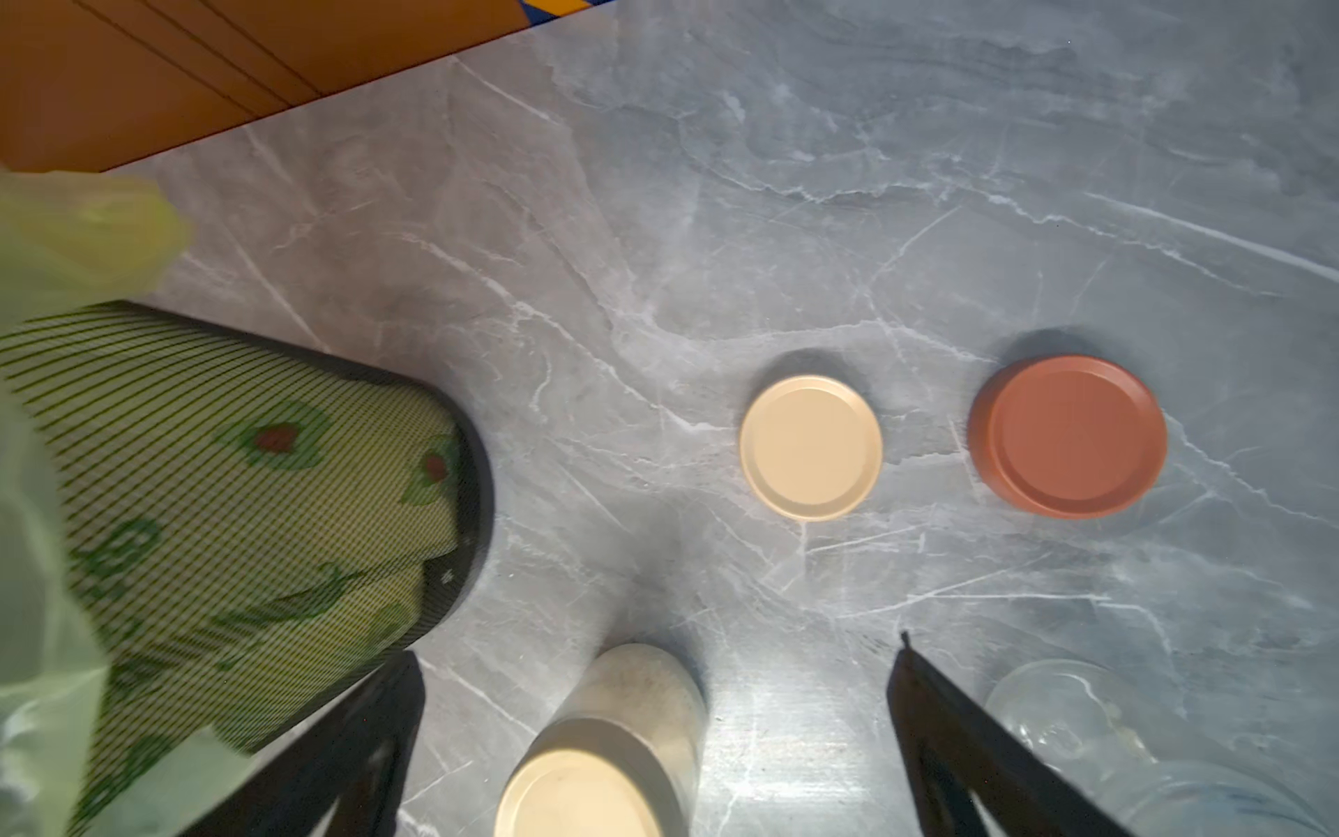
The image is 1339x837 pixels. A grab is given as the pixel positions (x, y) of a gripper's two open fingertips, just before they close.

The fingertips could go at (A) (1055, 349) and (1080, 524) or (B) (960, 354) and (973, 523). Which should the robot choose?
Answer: A

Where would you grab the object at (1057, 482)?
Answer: [[1047, 350], [1058, 525]]

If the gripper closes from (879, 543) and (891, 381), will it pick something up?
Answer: No

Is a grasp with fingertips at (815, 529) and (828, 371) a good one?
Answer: Yes

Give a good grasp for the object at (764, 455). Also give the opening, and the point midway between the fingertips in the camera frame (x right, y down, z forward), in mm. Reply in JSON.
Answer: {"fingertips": [[795, 525], [818, 370]], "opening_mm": 90, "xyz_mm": [93, 22, 289]}

